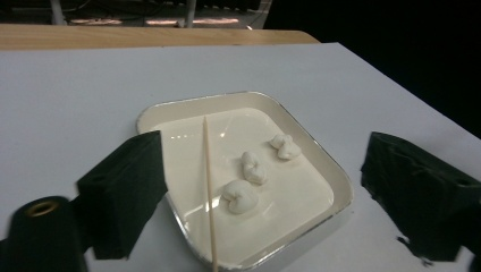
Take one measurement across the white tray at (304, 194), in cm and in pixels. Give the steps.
True size ≈ 15.0 cm
Opposite edges: (215, 96), (284, 246)
Size in pixels = sqrt((284 - 215)^2 + (246 - 96)^2) = 165 px
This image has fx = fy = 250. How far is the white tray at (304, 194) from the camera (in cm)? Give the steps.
Depth = focal length * true size / size in pixels = 250 * 15.0 / 165 = 22.7 cm
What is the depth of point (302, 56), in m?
0.433
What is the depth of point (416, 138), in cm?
34.3
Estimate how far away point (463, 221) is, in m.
0.061
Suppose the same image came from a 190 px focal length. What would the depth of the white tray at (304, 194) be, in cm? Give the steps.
Depth = focal length * true size / size in pixels = 190 * 15.0 / 165 = 17.3 cm
